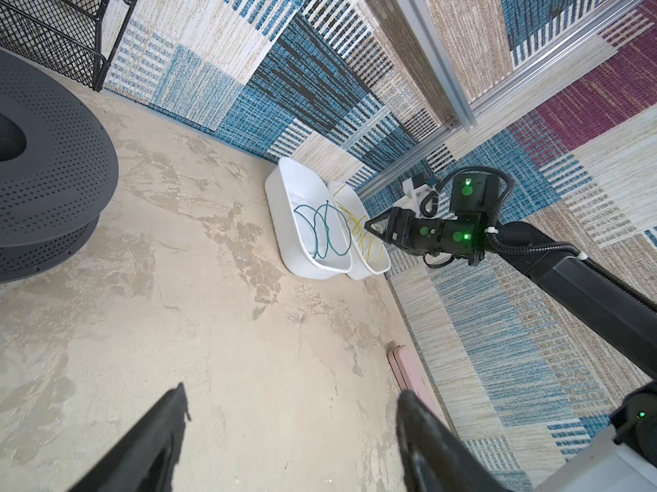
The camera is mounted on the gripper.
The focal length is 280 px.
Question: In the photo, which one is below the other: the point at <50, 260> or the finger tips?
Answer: In the photo, the finger tips are below the point at <50, 260>.

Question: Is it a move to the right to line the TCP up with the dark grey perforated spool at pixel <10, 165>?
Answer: No

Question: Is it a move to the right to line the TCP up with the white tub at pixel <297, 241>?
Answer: Yes

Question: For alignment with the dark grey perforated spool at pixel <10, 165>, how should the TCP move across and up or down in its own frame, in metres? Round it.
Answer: Move 0.23 m left and 0.04 m up.

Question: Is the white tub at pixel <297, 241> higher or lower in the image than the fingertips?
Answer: The white tub at pixel <297, 241> is higher in the image.

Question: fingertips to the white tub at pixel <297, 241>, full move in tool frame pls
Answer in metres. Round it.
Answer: Move the gripper 0.02 m right, 0.13 m down and 0.38 m forward.

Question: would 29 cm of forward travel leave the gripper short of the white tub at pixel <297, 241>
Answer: Yes

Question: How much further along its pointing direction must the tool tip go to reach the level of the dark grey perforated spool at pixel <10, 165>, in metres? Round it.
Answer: Estimated 0.18 m.

